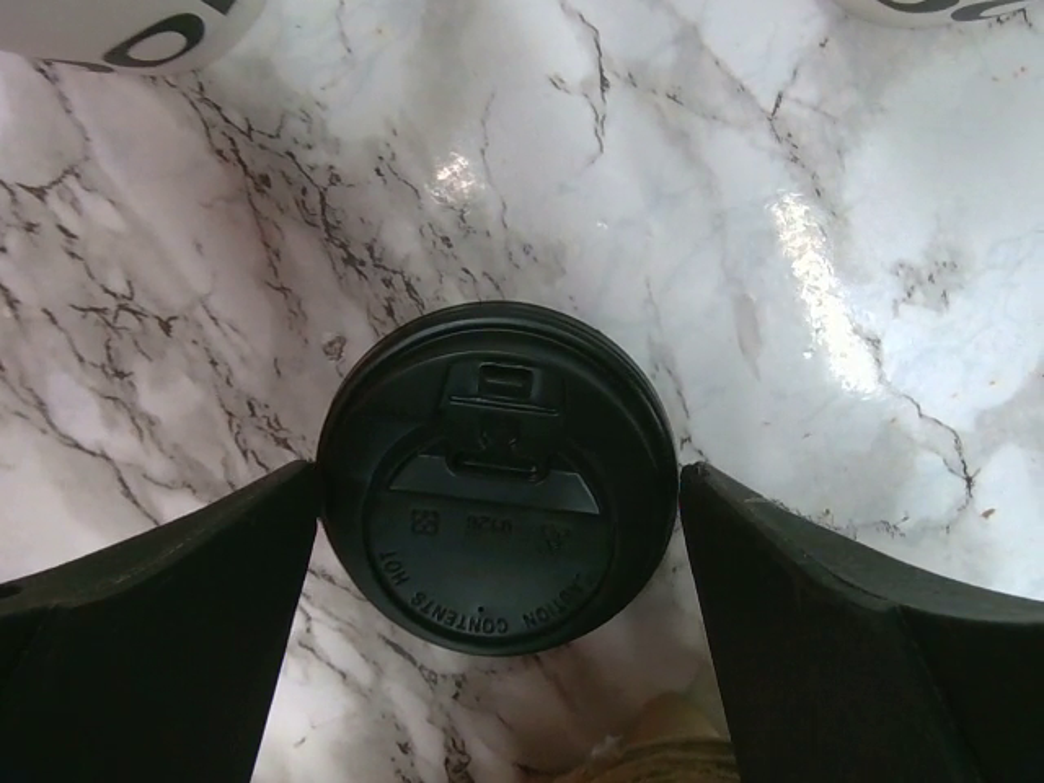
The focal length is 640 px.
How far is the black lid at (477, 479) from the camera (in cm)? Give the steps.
Real size: about 8.1 cm
Endpoints: (325, 479), (676, 479)
Apparent size = 676 - 325 = 351 px
Depth = focal length * real size / apparent size = 640 * 8.1 / 351 = 14.8 cm
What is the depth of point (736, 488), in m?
0.124
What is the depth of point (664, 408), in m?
0.157
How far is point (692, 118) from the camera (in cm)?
14.1
